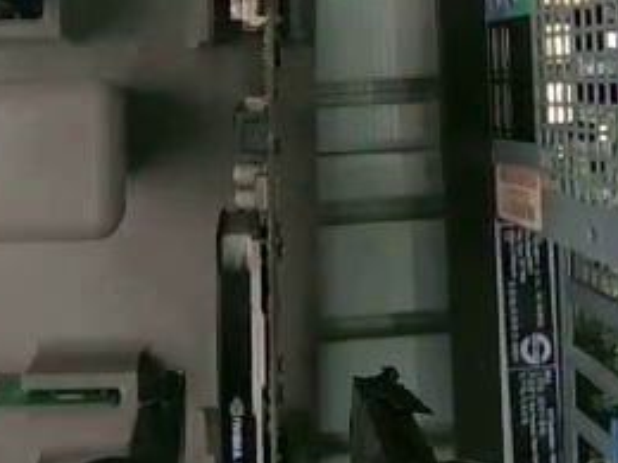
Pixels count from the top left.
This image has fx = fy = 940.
### Estimate, in the real 3D scene, the distance from point column 412, row 457 to point column 177, row 167. I need it in centimetres.
about 20.0 centimeters

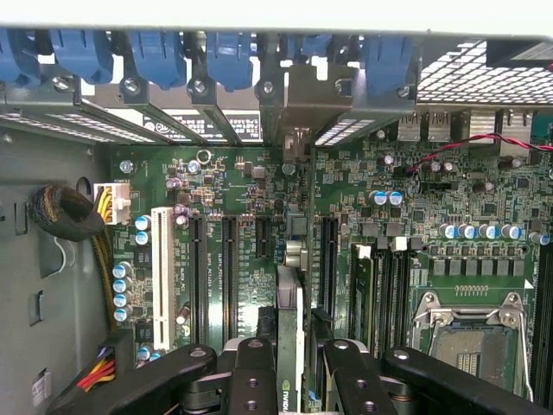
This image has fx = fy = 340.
### Estimate, in the real 3D scene, the distance from point column 160, row 255 to point column 185, row 371. I need it in centimetres.
about 12.5 centimeters

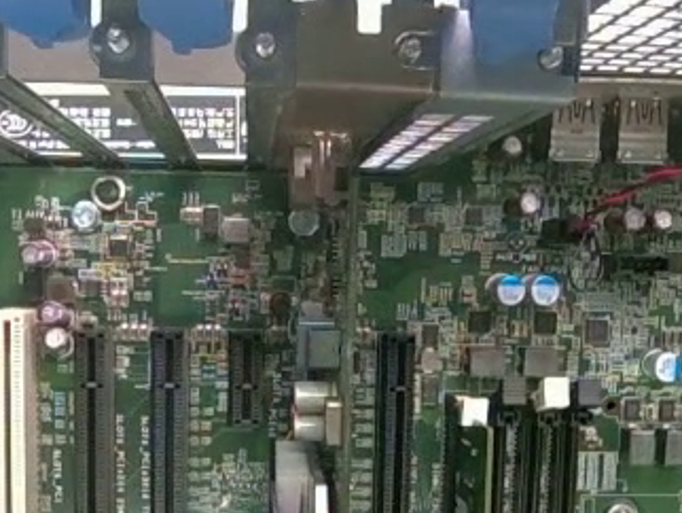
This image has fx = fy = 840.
### Estimate, in the real 3D scene, the distance from point column 511, row 126 to point column 51, row 81. I need it in centimetres.
about 7.4 centimeters

